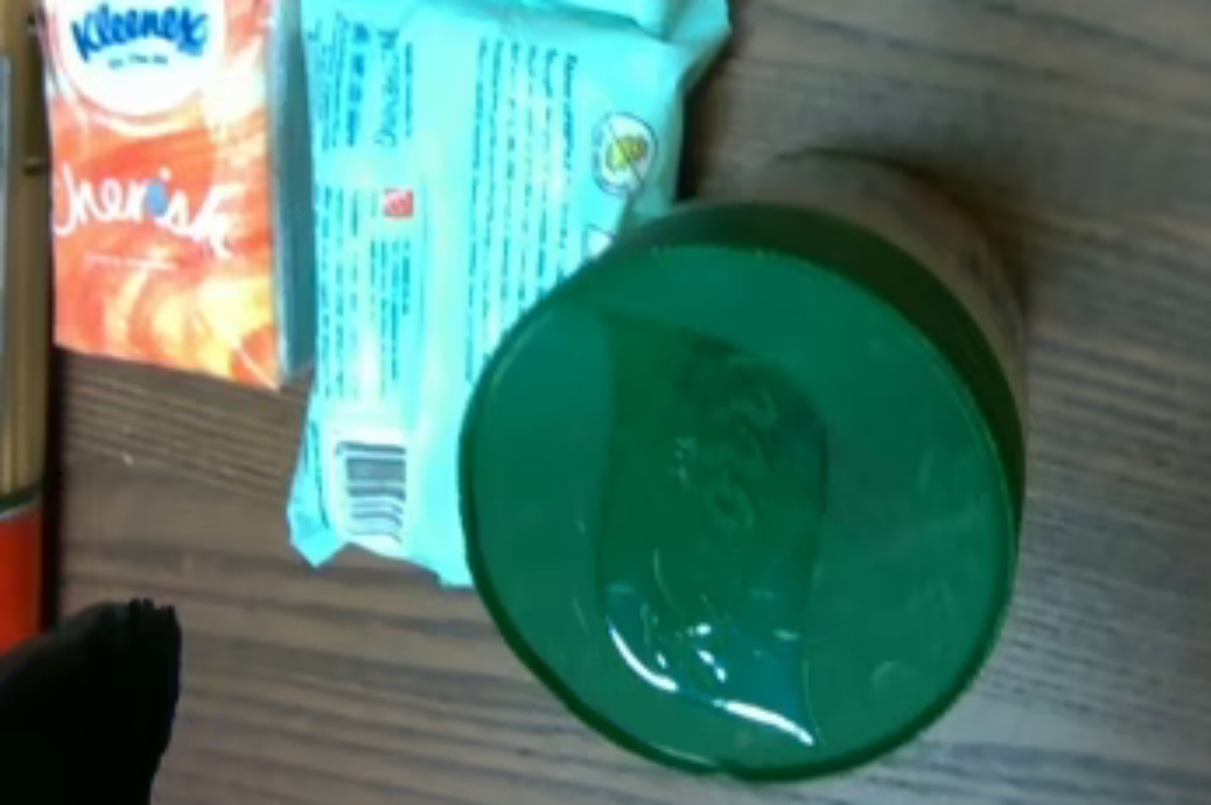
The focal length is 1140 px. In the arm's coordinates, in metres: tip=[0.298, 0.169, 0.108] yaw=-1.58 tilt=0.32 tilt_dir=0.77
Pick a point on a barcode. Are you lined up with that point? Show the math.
Barcode: at (365, 463)
Going straight down, the gripper lands at: (785, 509)
Error right in the picture ≈ -0.091 m
Error up in the picture ≈ -0.029 m (measured in the arm's xy plane; from this camera angle, the point appears above the landing spot)
Picture right, in the arm's axes = (cos(yaw), sin(yaw)) = (cos(-1.58), sin(-1.58)) = (-0.009, -1.000)
Picture up, in the arm's axes = (-sin(yaw), cos(yaw)) = (1.000, -0.009)
Move = error right × picture right + error up × picture up = -0.091 × (-0.009, -1.000) + (-0.029) × (1.000, -0.009) = (-0.028, 0.091) m
New position = tip + move = (0.298, 0.169) + (-0.028, 0.091) = (0.270, 0.260) m
Distance to move = √((-0.028)² + 0.091²) = 0.095 m
Lined up (within 0.02 m)? 0.095 ≥ 0.02, so no
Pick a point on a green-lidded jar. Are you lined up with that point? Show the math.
Green-lidded jar: at (747, 411)
Going straight down, the gripper lands at: (785, 509)
Error right in the picture ≈ -0.005 m
Error up in the picture ≈ 0.011 m
Picture right, in the arm's axes = (cos(yaw), sin(yaw)) = (cos(-1.58), sin(-1.58)) = (-0.009, -1.000)
Picture up, in the arm's axes = (-sin(yaw), cos(yaw)) = (1.000, -0.009)
Move = error right × picture right + error up × picture up = -0.005 × (-0.009, -1.000) + 0.011 × (1.000, -0.009) = (0.011, 0.005) m
New position = tip + move = (0.298, 0.169) + (0.011, 0.005) = (0.309, 0.174) m
Distance to move = √(0.011² + 0.005²) = 0.012 m
Lined up (within 0.02 m)? 0.012 < 0.02, so yes
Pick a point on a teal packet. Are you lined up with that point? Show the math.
Teal packet: at (505, 68)
Going straight down, the gripper lands at: (785, 509)
Error right in the picture ≈ -0.056 m
Error up in the picture ≈ 0.045 m
Picture right, in the arm's axes = (cos(yaw), sin(yaw)) = (cos(-1.58), sin(-1.58)) = (-0.009, -1.000)
Picture up, in the arm's axes = (-sin(yaw), cos(yaw)) = (1.000, -0.009)
Move = error right × picture right + error up × picture up = -0.056 × (-0.009, -1.000) + 0.045 × (1.000, -0.009) = (0.046, 0.056) m
New position = tip + move = (0.298, 0.169) + (0.046, 0.056) = (0.344, 0.225) m
Distance to move = √(0.046² + 0.056²) = 0.072 m
Lined up (within 0.02 m)? 0.072 ≥ 0.02, so no
